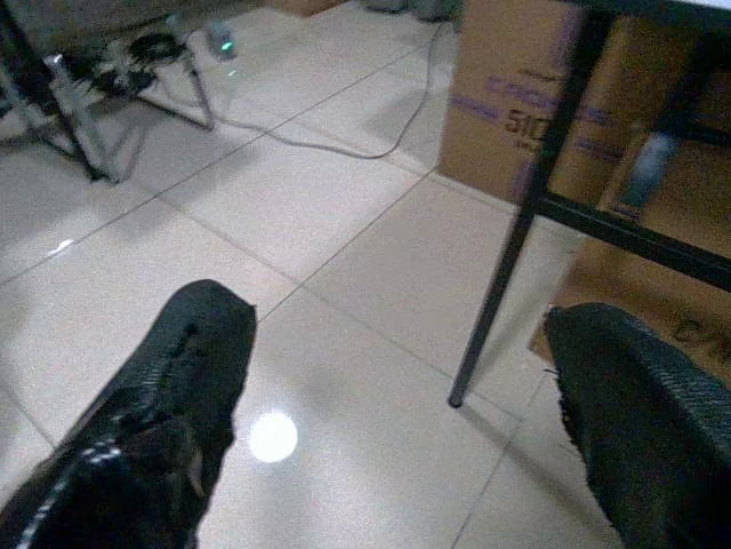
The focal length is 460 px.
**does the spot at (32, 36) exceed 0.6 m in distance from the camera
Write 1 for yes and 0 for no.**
1

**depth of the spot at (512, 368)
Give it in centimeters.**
94.2 cm

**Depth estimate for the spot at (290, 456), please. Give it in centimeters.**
82.7 cm

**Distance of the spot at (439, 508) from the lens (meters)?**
0.781 m

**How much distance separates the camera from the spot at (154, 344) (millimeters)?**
70 mm

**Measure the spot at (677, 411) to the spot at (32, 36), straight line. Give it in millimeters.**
1408 mm

